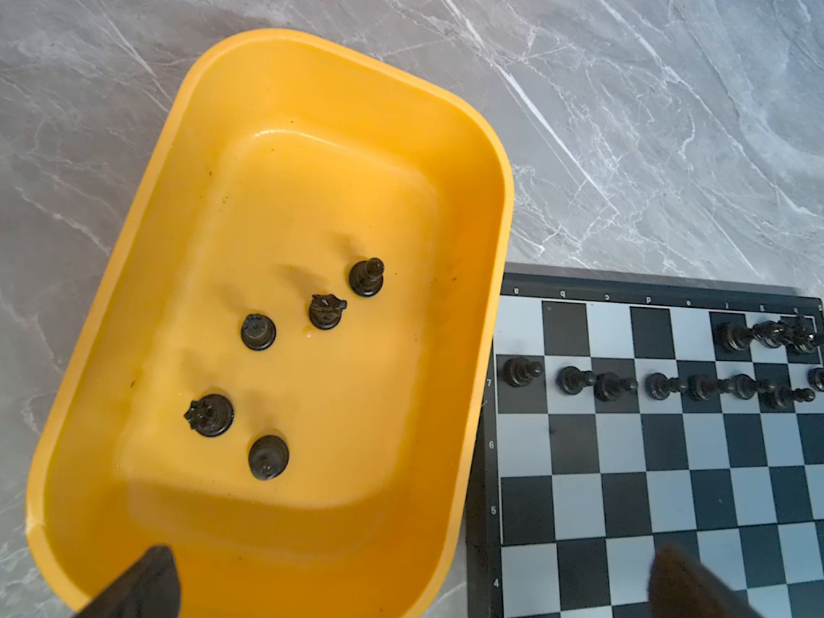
**Question:** How much more must the gripper move forward for its fingers to be level with the board near <679, 472>?
Options: 69.9 cm | 146.7 cm | 15.8 cm | 33.3 cm
**Answer:** 15.8 cm

**Question:** What lateral offset separates the board near <679, 472> from the gripper's fingertips?
Options: 16.3 cm right | 16.3 cm left
**Answer:** 16.3 cm right

